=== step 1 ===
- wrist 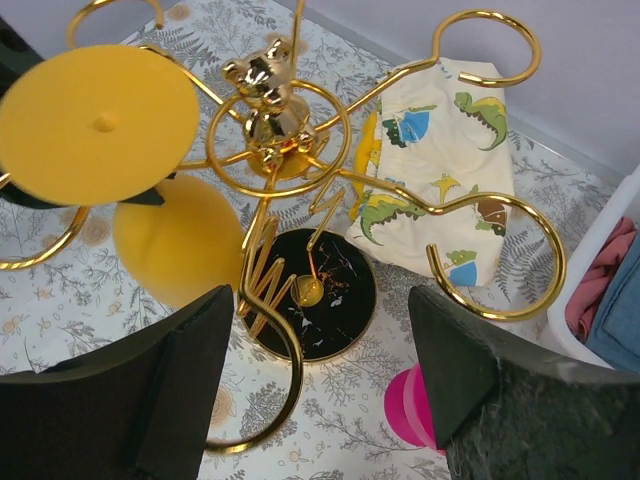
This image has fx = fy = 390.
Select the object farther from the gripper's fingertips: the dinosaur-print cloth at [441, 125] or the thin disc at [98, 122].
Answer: The dinosaur-print cloth.
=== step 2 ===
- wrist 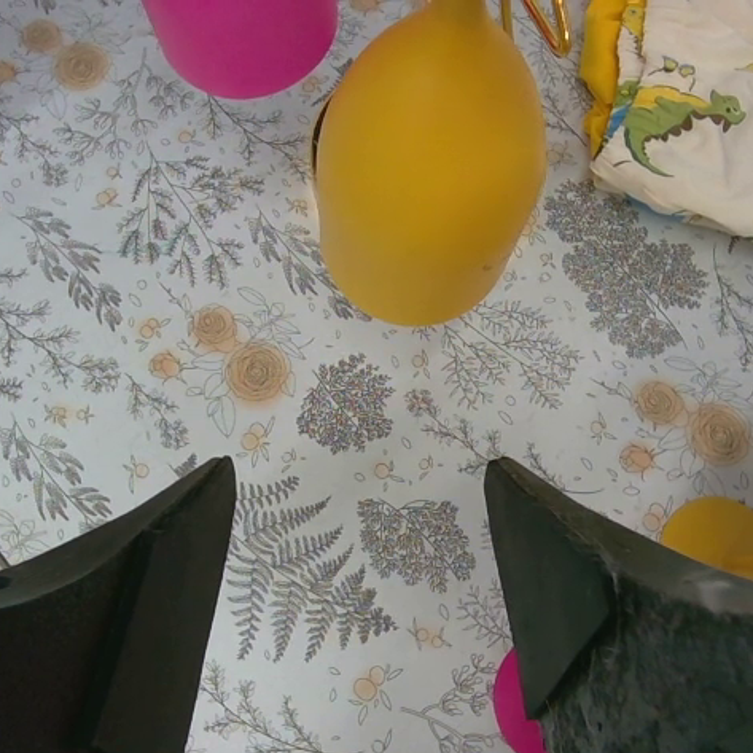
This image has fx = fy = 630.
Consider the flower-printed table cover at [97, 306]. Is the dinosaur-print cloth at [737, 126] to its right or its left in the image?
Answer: Right.
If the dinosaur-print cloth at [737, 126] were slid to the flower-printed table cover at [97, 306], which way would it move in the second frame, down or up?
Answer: Down.
